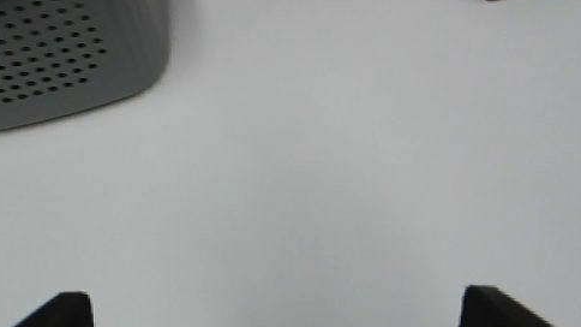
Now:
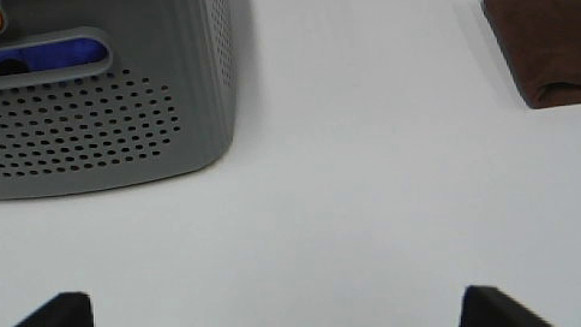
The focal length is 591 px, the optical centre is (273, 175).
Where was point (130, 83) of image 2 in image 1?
[37, 3]
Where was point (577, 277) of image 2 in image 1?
[537, 180]
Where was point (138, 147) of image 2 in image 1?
[61, 75]
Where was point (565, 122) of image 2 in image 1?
[523, 13]
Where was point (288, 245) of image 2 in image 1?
[238, 171]
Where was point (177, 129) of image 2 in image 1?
[102, 52]
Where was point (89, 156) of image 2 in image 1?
[6, 90]
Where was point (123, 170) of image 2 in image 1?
[47, 101]
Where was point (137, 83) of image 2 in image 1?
[45, 3]
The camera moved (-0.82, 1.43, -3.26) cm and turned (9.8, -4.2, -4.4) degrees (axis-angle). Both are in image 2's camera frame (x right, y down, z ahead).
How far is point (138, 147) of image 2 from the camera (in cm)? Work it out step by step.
In image 1: (61, 75)
Lens distortion: small
With the camera's turn undone = (61, 75) rotated by (-9.8, 4.2, 4.4) degrees = (116, 164)
Shift in x = 116 − 138 = -22 px
Pixels from centre = 116 − 273 = -157 px
Depth = (focal length × move right − pixels from centre × move ahead) / shift = (591 × (-0.82) − (-157) × (-3.26)) / (-22) = (-484.62 − 511.82) / (-22) = -996.44 / (-22) = 45.3 cm
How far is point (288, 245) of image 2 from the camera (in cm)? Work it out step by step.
In image 1: (238, 171)
Lens distortion: small
With the camera's turn undone = (238, 171) rotated by (-9.8, 4.2, 4.4) degrees = (278, 272)
Shift in y = 272 − 245 = 27 px
Pixels from centre = 272 − 175 = 97 px
Depth = (focal length × move down − pixels from centre × move ahead) / shift = (591 × 1.43 − 97 × (-3.26)) / 27 = (845.13 − (-316.22)) / 27 = 1161.35 / 27 = 43.0 cm
